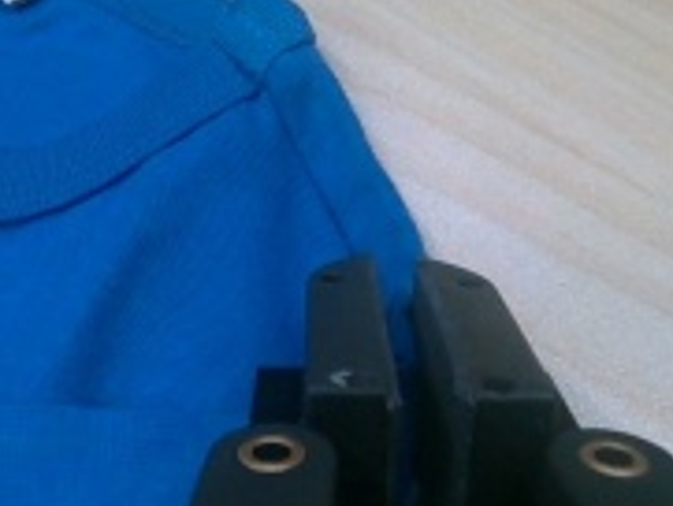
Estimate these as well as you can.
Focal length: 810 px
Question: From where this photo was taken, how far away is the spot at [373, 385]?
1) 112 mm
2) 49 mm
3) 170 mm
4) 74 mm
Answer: 4) 74 mm

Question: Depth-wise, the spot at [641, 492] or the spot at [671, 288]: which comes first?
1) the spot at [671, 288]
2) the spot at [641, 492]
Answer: 2) the spot at [641, 492]

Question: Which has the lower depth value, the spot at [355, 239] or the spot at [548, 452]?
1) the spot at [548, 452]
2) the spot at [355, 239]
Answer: 1) the spot at [548, 452]

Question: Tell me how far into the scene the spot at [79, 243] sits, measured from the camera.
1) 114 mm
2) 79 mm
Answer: 1) 114 mm

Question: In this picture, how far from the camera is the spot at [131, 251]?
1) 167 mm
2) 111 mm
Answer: 2) 111 mm

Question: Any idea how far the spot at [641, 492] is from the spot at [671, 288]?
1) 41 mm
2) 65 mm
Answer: 2) 65 mm

